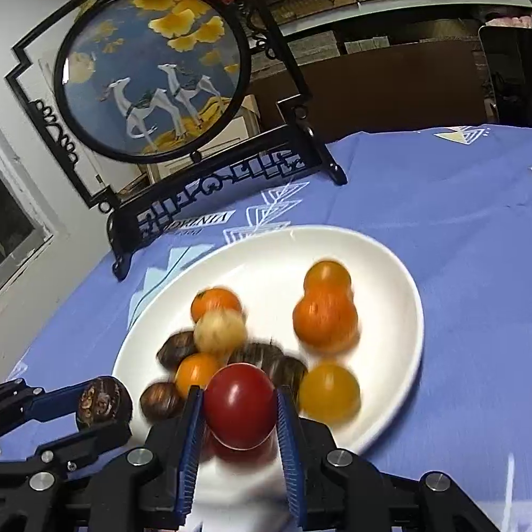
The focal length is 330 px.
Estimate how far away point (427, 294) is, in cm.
23.6
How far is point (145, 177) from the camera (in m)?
1.511
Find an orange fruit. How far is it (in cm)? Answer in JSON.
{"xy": [216, 297], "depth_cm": 27.8}
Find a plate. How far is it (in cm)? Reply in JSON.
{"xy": [264, 268], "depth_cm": 32.9}
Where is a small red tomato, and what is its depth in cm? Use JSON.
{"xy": [240, 403], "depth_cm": 10.7}
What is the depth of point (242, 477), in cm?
18.7
